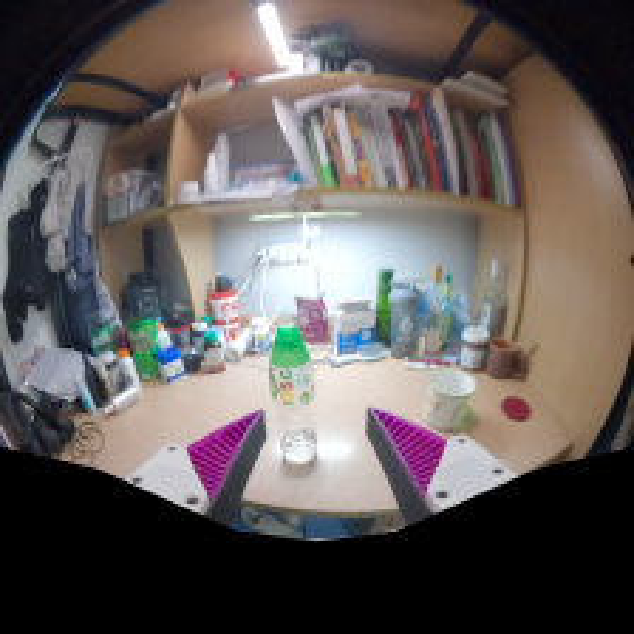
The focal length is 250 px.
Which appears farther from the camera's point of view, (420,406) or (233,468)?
(420,406)

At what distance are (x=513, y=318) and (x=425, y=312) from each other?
0.945 ft

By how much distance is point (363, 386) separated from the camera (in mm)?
577

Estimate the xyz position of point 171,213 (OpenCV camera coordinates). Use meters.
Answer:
(-0.404, -0.282, 0.554)

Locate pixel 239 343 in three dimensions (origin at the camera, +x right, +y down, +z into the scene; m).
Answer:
(-0.234, 0.084, 0.715)

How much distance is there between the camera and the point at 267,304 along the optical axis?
0.977 metres

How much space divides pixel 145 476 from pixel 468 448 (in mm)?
136

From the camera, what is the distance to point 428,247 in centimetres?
87.4

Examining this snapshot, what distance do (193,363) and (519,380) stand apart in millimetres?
935

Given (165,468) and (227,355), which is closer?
(165,468)

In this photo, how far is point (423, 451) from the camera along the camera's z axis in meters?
0.092

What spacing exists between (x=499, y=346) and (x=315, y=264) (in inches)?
27.66

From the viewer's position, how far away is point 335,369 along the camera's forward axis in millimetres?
662

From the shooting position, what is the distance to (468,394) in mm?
363

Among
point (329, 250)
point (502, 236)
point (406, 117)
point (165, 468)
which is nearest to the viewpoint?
point (165, 468)

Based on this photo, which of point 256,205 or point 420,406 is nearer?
point 420,406

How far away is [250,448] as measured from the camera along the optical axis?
0.382 feet

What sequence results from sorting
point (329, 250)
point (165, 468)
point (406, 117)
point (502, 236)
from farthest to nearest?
point (329, 250), point (502, 236), point (406, 117), point (165, 468)

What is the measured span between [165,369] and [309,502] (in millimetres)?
490

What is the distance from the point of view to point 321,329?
30.99 inches

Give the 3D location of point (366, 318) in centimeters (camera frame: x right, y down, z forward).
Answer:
(14.8, 0.8, 73.5)

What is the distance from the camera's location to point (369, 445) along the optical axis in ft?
1.279

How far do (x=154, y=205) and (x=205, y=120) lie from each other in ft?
1.099
